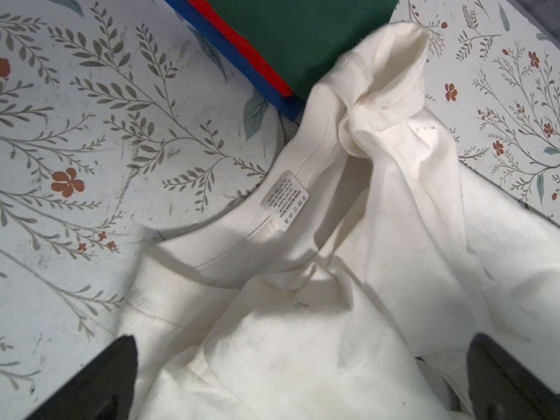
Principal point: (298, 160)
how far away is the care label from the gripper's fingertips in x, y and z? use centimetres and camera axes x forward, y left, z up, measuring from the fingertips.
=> (13.4, 0.9, 2.8)
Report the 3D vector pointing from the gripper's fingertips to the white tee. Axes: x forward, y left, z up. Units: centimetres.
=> (13.9, -5.5, -0.9)
